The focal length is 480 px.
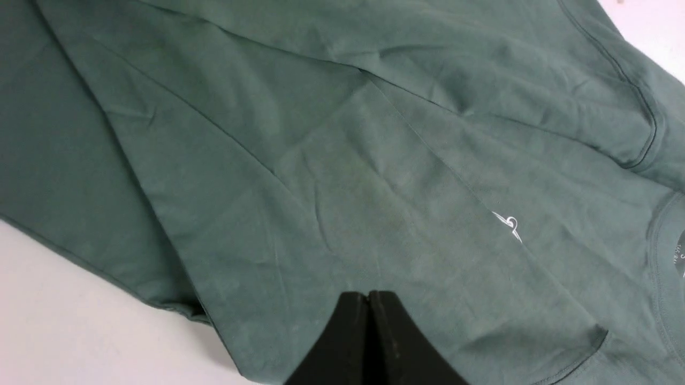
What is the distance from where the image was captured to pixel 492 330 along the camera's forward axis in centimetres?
31.5

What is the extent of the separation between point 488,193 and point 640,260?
131 millimetres

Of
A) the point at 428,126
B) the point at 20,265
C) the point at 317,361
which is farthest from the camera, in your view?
the point at 428,126

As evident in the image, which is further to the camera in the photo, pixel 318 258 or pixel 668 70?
pixel 668 70

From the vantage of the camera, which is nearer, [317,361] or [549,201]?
[317,361]

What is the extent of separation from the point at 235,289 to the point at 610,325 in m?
0.258

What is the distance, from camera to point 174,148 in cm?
29.4

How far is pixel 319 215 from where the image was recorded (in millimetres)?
306

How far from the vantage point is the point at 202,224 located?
28.5cm

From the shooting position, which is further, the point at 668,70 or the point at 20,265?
the point at 668,70

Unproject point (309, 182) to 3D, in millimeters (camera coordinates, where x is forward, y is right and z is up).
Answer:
(311, -28, 12)

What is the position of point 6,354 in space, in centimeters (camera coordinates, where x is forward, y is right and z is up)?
(24.5, -17.5, -7.8)

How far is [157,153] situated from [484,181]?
0.712ft

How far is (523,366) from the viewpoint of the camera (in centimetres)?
31.5

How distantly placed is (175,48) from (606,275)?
33.4cm

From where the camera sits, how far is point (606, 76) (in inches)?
15.62

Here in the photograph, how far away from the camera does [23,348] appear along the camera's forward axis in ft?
0.814

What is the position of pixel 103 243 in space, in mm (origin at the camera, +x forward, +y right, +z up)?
(271, -138, -24)

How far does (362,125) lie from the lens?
0.331 metres

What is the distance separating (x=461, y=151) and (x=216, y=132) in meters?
0.168

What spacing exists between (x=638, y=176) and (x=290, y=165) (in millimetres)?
277

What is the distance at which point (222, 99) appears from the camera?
30.9 centimetres

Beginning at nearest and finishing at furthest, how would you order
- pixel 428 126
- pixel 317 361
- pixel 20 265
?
pixel 317 361, pixel 20 265, pixel 428 126
